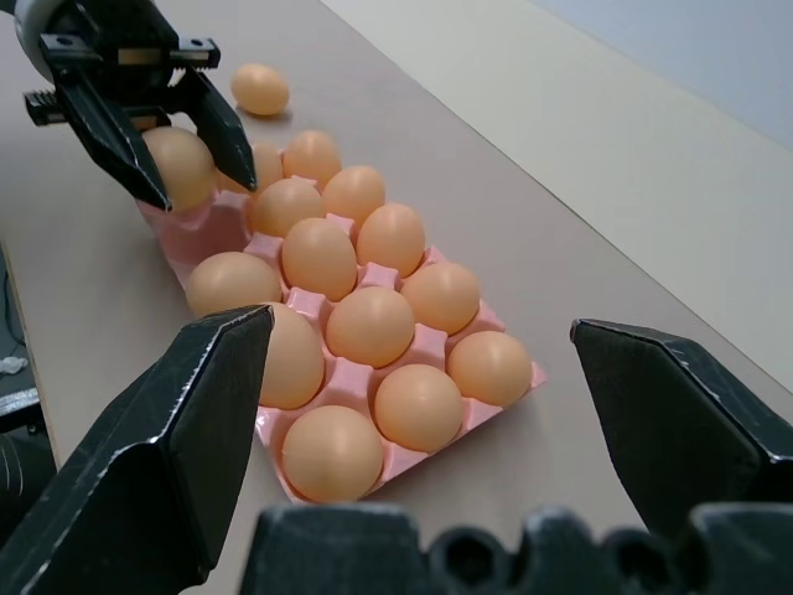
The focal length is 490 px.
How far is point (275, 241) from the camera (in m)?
0.272
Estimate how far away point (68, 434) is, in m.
0.217
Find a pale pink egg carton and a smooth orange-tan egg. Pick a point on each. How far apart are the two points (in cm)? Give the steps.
Pale pink egg carton: at (213, 228), depth ≈ 28.0 cm
Smooth orange-tan egg: at (331, 451), depth ≈ 19.0 cm
Gap in the image plane ≈ 12.7 cm
Depth gap = 28.0 - 19.0 = 9.0 cm
Straight-line distance = √(gap in the image plane² + depth gap²) = √(12.7² + 9.0²) = 15.6 cm
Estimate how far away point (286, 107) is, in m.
0.452
